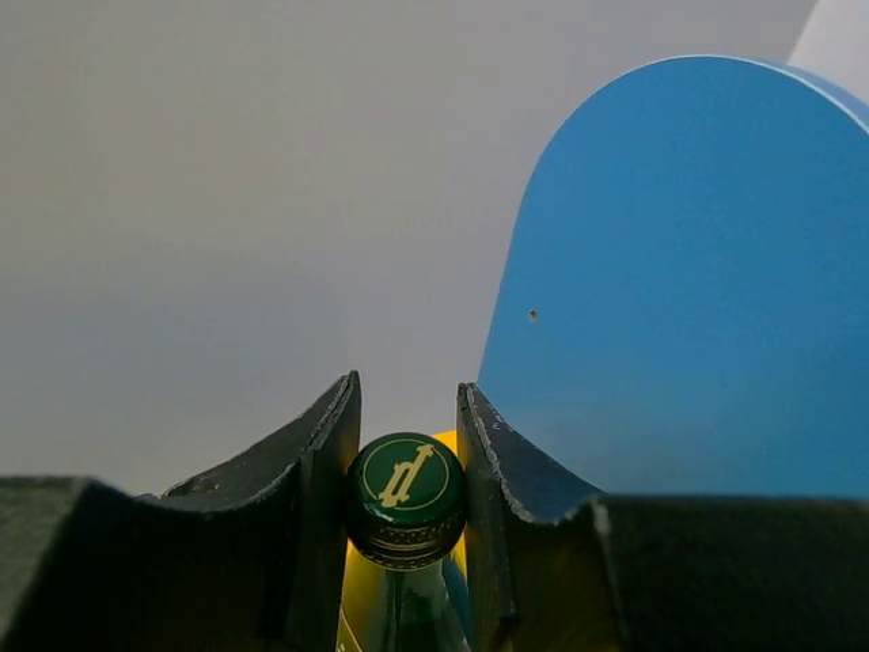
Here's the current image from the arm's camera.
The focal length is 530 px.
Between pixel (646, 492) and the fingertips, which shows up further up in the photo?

The fingertips.

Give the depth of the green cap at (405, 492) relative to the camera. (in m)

0.107 m.

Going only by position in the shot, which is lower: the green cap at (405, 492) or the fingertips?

The green cap at (405, 492).

